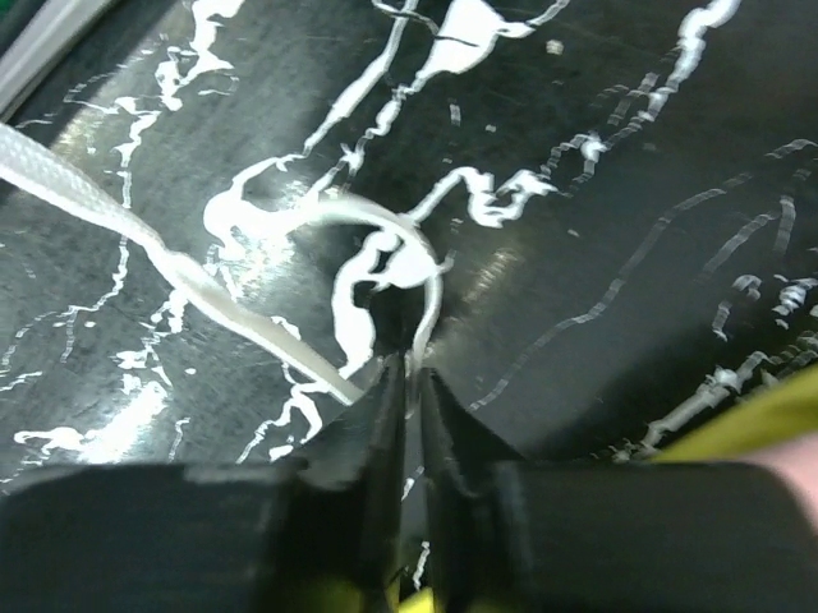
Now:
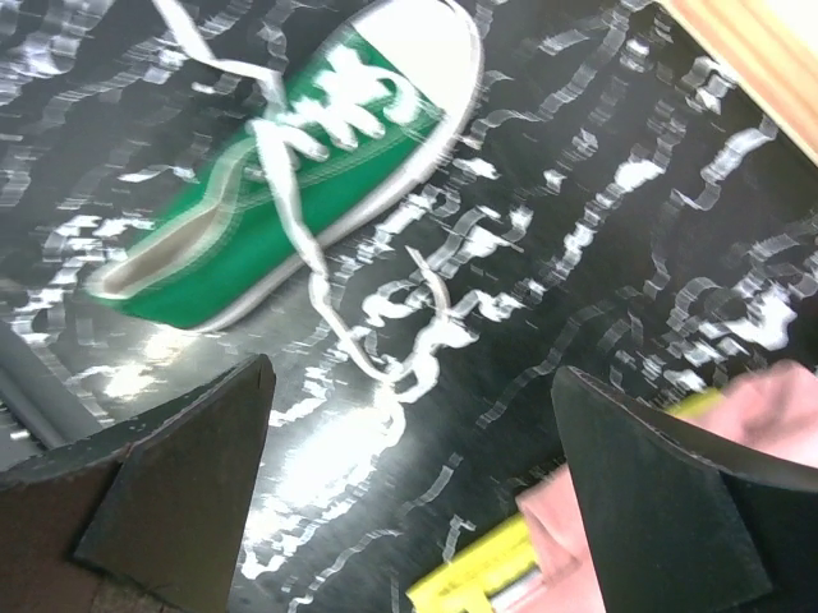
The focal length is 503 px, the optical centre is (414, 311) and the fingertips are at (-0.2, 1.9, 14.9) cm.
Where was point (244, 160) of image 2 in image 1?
out of view
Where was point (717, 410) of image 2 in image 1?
out of view
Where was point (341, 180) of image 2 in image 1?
out of view
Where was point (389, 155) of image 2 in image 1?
out of view
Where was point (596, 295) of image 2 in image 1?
[721, 158]
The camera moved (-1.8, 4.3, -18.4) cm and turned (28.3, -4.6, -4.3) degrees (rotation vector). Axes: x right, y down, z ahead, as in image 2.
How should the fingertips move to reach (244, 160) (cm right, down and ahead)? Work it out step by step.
In image 1: out of view, so can't triangulate
Depth by eye ~ 25.4 cm
Right of the camera = (x - centre x) * depth / focal length = (244 - 414) * 25.4 / 503 = -8.6 cm
Down from the camera = (y - centre y) * depth / focal length = (160 - 311) * 25.4 / 503 = -7.6 cm
From the fingertips = (right, down, depth) - fingertips = (-8.6, -7.6, 25.4) - (-0.2, 1.9, 14.9) = (-8.4, -9.5, 10.5) cm
Would closing now pinch that exact spot? no
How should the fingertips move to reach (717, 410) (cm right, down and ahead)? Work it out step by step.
In image 1: out of view, so can't triangulate
Depth by eye ~ 27.8 cm
Right of the camera ~ 17.0 cm
Down from the camera ~ 5.5 cm
From the fingertips = (right, down, depth) - fingertips = (17.0, 5.5, 27.8) - (-0.2, 1.9, 14.9) = (17.2, 3.6, 12.9) cm
Would closing now pinch that exact spot? no
